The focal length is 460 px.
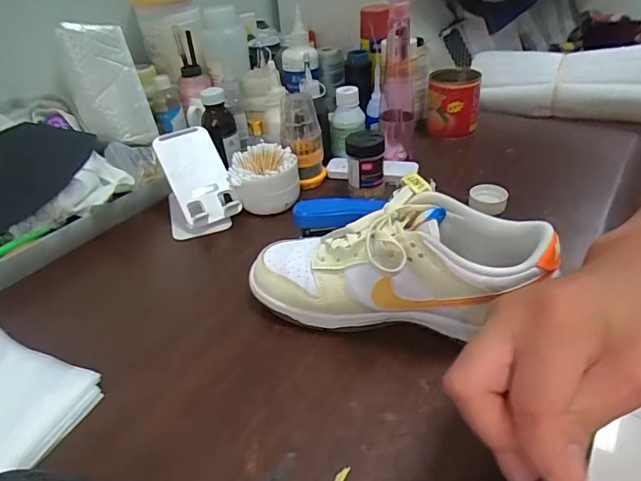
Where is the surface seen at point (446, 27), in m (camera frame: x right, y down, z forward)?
(0.271, -0.458, 0.996)

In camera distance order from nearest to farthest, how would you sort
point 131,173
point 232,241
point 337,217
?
1. point 337,217
2. point 232,241
3. point 131,173

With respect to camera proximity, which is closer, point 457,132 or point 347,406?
point 347,406

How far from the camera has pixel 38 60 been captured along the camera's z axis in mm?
588

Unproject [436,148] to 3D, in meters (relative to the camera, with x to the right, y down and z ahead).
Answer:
(0.163, -0.131, 0.653)

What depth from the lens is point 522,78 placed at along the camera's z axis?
0.784 m

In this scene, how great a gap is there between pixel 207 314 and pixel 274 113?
29.2 cm

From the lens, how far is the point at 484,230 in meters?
0.355

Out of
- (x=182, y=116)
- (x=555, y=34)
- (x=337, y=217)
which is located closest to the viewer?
(x=337, y=217)

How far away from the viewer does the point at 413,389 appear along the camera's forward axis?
33.8cm

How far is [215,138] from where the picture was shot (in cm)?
56.5

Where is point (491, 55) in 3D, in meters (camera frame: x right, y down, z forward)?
(0.299, -0.323, 0.813)

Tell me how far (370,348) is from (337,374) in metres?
0.037

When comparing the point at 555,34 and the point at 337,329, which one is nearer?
the point at 337,329

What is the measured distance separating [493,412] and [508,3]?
901 mm

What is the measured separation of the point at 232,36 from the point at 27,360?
1.800 ft

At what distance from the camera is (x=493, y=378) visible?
215mm

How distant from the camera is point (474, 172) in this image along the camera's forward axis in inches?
23.56

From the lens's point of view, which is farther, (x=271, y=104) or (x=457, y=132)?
(x=457, y=132)

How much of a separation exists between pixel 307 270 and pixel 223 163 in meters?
0.243

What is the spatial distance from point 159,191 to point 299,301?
0.981ft

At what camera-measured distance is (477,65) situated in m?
0.777

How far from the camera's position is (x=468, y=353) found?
225 mm
